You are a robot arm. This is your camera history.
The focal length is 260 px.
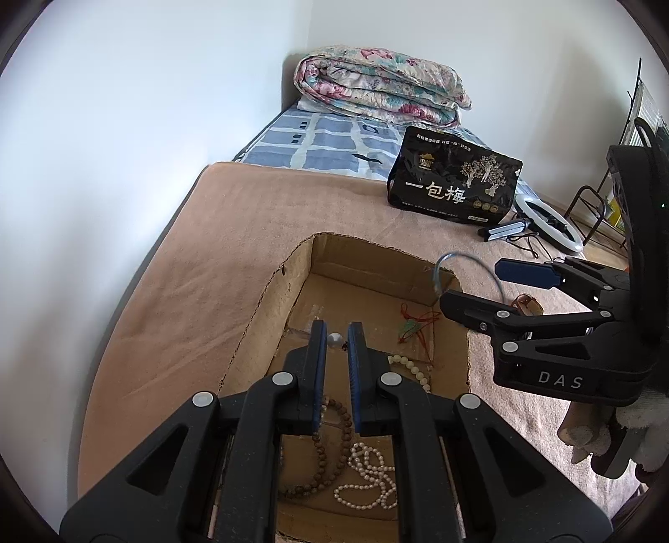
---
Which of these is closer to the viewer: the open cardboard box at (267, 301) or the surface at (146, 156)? The open cardboard box at (267, 301).
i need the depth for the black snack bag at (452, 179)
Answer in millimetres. 393 millimetres.
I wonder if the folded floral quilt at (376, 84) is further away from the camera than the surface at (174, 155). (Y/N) Y.
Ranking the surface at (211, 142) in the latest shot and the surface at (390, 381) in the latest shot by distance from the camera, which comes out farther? The surface at (211, 142) in the latest shot.
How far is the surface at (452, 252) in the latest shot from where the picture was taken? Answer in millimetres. 379 millimetres.
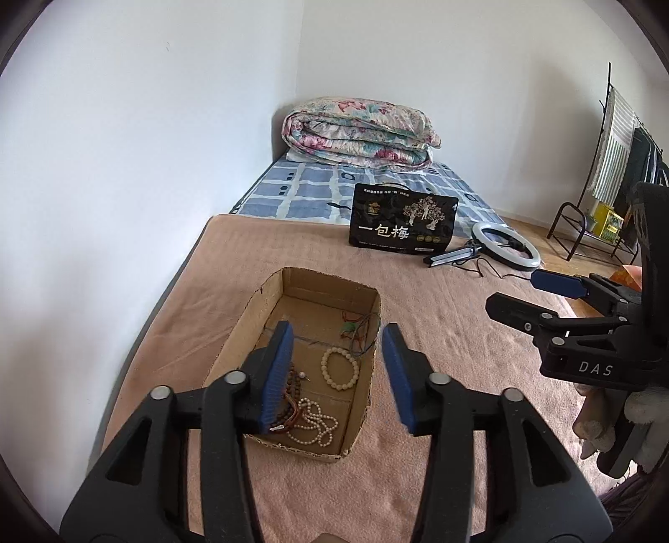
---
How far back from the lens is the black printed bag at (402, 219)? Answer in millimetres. 550 millimetres.
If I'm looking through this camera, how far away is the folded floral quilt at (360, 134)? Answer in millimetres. 1073 millimetres.
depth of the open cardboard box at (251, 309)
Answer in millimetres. 347 millimetres.
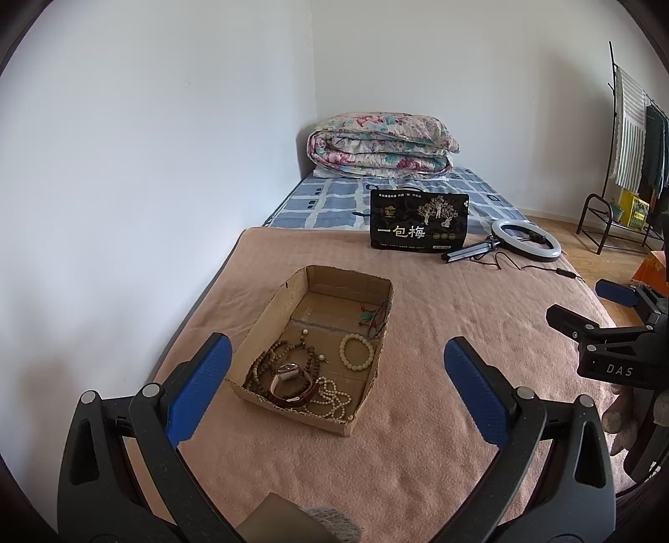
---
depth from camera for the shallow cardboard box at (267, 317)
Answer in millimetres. 378 millimetres.
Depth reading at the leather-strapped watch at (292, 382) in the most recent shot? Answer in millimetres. 329 millimetres.
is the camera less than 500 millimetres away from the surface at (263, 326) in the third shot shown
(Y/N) Y.
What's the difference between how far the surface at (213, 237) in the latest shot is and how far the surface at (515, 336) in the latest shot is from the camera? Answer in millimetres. 186 millimetres.
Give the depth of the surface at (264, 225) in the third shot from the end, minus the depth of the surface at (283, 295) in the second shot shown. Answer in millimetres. -79 millimetres.
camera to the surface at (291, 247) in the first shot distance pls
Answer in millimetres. 337 millimetres.
